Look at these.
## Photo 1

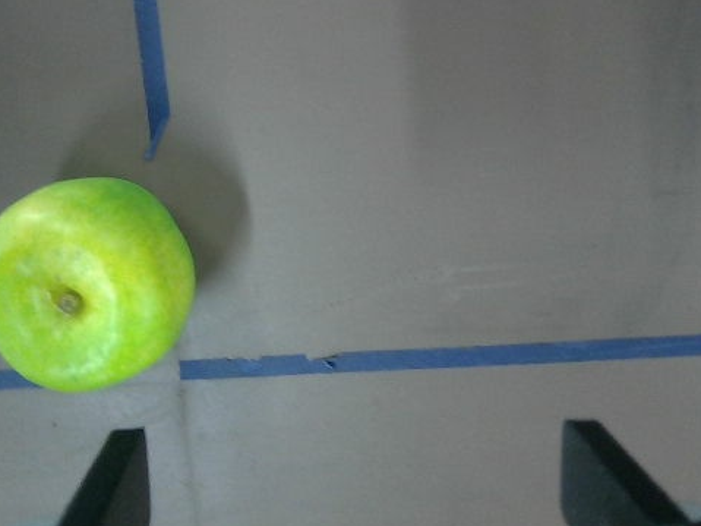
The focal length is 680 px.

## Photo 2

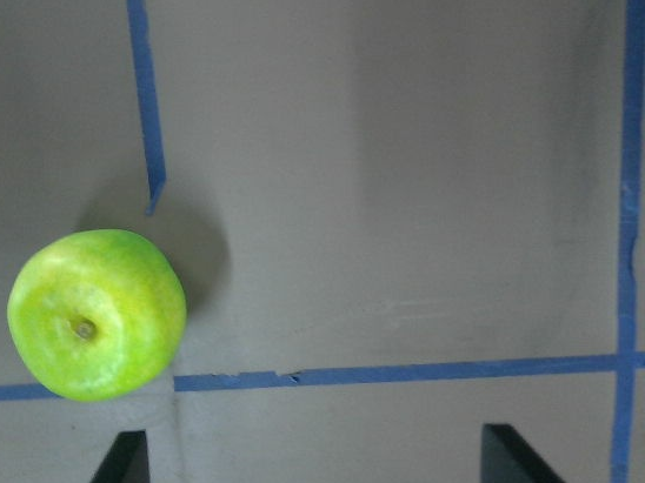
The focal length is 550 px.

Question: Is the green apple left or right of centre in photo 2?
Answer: left

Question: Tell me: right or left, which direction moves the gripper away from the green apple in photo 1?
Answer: right

